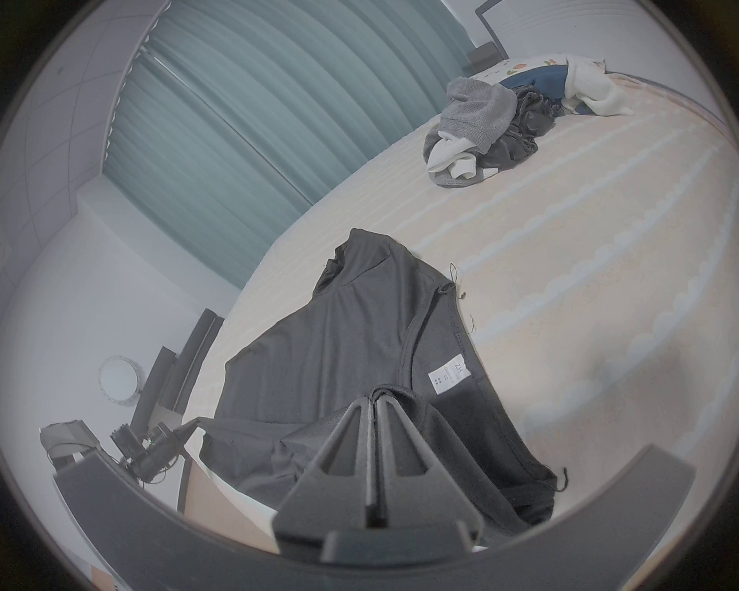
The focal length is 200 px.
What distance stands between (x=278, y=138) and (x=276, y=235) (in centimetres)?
88.7

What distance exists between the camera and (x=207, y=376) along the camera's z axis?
0.647 metres

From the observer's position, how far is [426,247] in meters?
0.259

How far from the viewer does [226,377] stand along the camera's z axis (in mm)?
460

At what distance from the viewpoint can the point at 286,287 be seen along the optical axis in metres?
0.540

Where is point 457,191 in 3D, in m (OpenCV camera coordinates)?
(0.147, -0.172, 0.290)

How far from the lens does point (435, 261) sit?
234 millimetres

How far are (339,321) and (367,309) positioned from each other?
4.9 centimetres

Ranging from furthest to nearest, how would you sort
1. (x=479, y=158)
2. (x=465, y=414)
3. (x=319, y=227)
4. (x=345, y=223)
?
(x=319, y=227), (x=345, y=223), (x=479, y=158), (x=465, y=414)

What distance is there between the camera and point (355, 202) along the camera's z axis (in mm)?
622

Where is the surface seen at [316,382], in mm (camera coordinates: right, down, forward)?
(-67, 110, 236)

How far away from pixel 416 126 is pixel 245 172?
138.0cm

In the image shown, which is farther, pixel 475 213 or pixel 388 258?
pixel 388 258

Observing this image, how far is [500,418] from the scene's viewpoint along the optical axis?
104 mm

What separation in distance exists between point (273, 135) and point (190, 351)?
7.301ft

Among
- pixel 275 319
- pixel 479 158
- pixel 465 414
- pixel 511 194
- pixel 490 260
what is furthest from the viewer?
pixel 275 319

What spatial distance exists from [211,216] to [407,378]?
232.1 centimetres

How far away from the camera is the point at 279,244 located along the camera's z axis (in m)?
1.179

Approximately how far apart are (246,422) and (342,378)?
217 mm

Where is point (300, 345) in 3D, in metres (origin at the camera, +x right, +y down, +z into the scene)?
(-0.112, 0.082, 0.311)

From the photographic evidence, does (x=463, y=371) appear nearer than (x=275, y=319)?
Yes

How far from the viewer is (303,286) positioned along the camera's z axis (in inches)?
17.98
